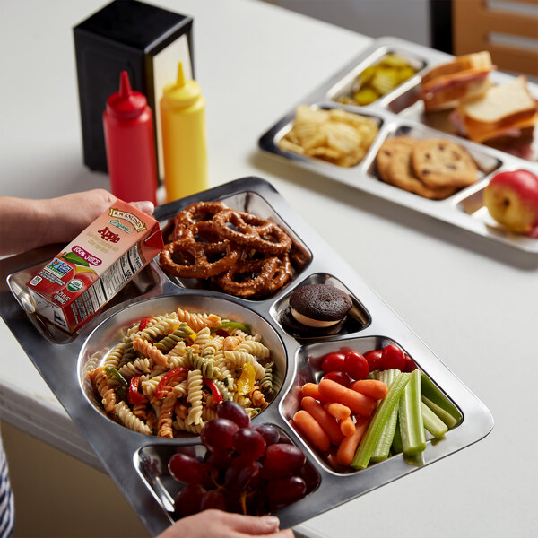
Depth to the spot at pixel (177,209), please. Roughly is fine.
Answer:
roughly 1084 mm
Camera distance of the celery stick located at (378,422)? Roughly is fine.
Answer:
roughly 907 mm
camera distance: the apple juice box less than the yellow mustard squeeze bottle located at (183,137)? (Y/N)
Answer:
Y
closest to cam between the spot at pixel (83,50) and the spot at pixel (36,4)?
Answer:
the spot at pixel (83,50)
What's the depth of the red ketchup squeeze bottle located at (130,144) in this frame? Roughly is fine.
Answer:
roughly 1092 mm
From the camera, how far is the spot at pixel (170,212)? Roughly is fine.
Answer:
roughly 1081 mm
